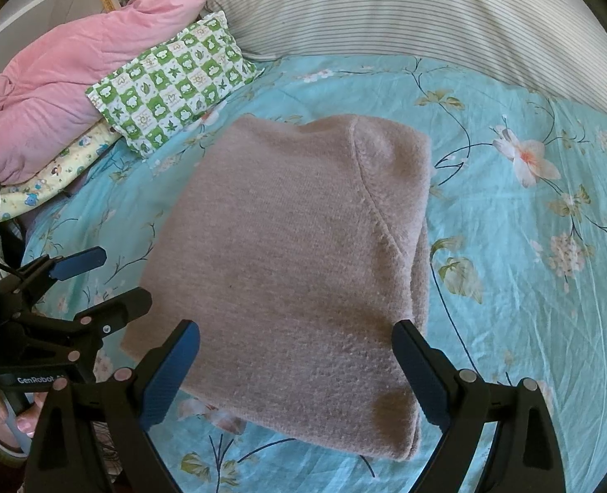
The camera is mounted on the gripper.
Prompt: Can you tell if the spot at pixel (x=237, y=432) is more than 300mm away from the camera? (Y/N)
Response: N.

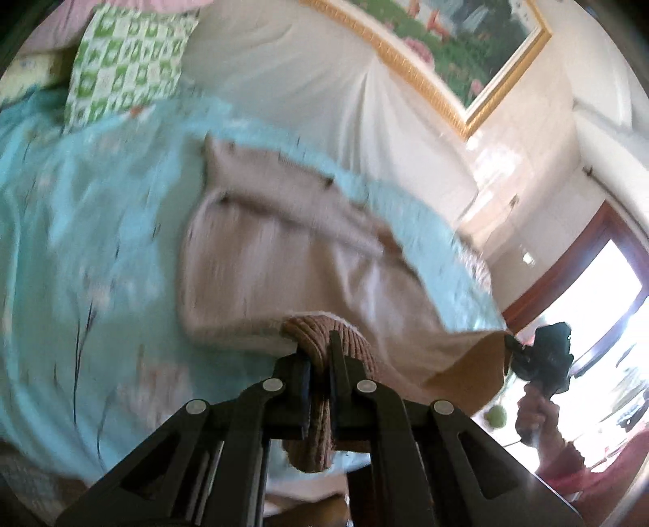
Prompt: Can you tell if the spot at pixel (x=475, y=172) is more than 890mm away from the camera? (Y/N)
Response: Y.

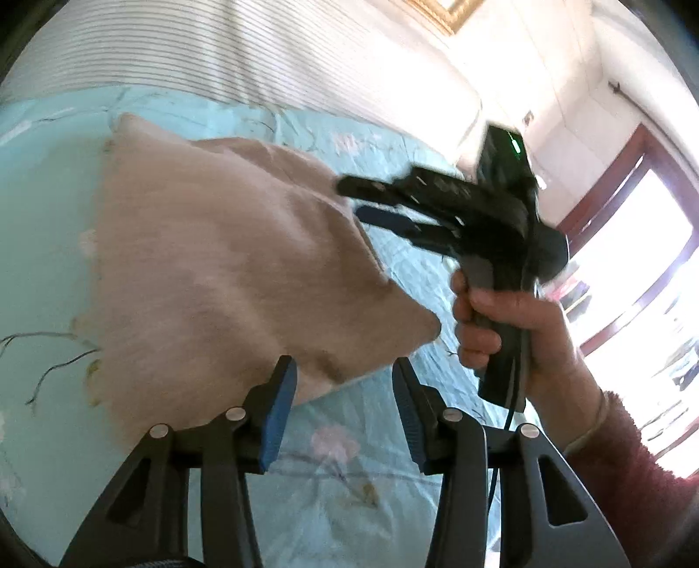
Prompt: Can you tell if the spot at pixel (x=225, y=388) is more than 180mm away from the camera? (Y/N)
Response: N.

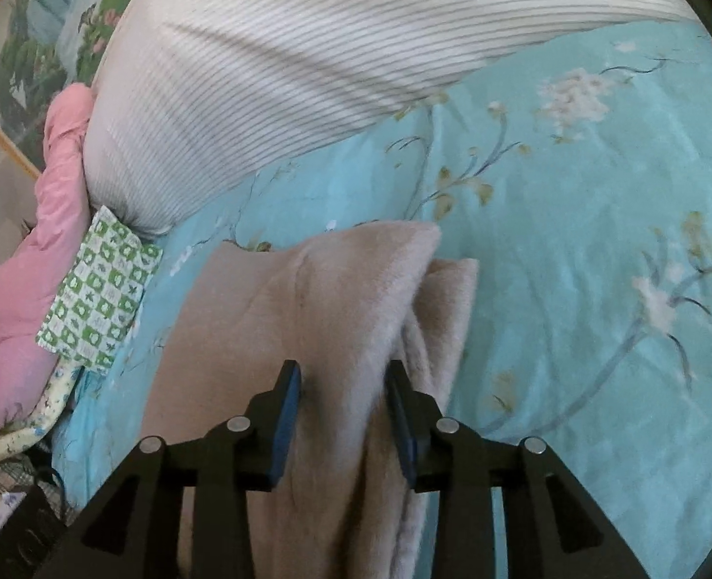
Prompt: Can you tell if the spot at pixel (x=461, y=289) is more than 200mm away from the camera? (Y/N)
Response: N.

